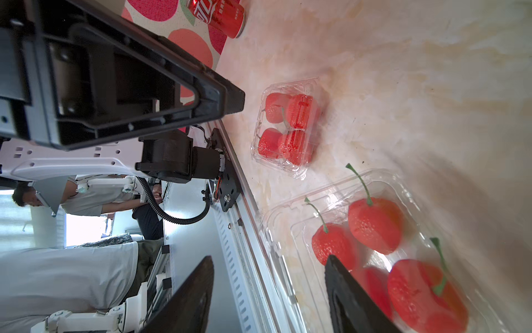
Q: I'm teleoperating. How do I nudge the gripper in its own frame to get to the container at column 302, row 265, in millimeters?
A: In the gripper's frame, the offset from the fingertips to the container at column 302, row 265 is 42 mm to the right, 111 mm down and 84 mm forward.
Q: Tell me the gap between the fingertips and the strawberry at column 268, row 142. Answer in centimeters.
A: Straight-line range from the fingertips to the strawberry at column 268, row 142: 17.1 cm.
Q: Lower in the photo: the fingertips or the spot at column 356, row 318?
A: The spot at column 356, row 318 is lower in the photo.
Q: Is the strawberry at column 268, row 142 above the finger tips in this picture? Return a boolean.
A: True.
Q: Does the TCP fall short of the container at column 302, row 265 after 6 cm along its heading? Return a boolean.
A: True
